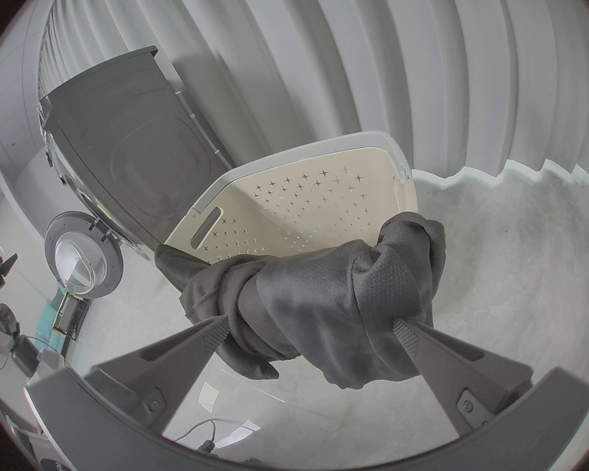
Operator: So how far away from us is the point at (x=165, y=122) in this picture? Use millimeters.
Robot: It's 425 millimeters away.
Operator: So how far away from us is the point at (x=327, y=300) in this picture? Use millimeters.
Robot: It's 92 millimeters away.
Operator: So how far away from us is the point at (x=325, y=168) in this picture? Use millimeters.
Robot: It's 317 millimeters away.
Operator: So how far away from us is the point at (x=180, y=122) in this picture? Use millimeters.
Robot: It's 469 millimeters away.
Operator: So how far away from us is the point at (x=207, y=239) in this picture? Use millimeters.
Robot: It's 375 millimeters away.
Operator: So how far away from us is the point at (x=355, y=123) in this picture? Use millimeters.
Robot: It's 542 millimeters away.
